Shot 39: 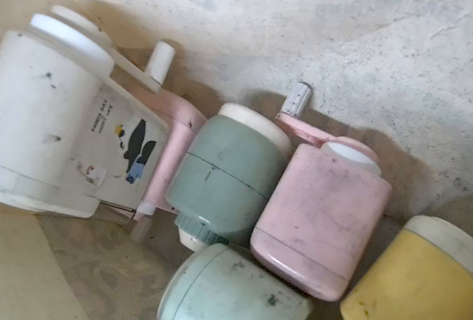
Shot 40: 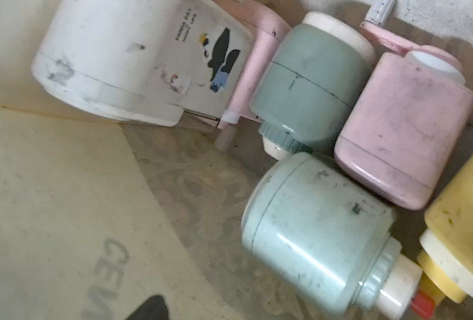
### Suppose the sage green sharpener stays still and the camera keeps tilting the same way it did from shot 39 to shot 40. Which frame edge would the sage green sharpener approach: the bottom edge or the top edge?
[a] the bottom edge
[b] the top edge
[b]

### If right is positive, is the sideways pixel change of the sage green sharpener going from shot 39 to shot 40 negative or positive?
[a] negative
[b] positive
[b]

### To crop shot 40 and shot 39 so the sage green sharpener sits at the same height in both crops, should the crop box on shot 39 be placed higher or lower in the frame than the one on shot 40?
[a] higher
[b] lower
[b]

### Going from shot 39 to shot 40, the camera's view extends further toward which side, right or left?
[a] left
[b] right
[a]

